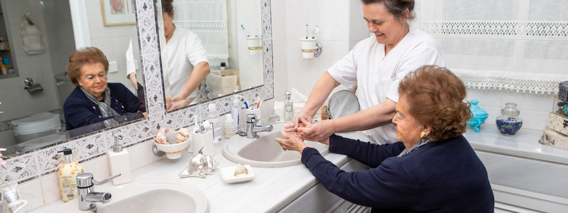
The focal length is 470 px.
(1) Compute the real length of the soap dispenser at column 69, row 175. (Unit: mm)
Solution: 181 mm.
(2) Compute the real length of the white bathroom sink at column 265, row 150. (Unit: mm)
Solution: 496 mm.
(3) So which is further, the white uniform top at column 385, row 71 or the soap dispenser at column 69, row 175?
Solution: The white uniform top.
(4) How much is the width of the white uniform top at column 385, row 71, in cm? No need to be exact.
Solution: 48 cm.
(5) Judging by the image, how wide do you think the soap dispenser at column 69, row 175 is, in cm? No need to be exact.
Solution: 8 cm.
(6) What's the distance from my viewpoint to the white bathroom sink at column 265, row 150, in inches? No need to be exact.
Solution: 91 in.
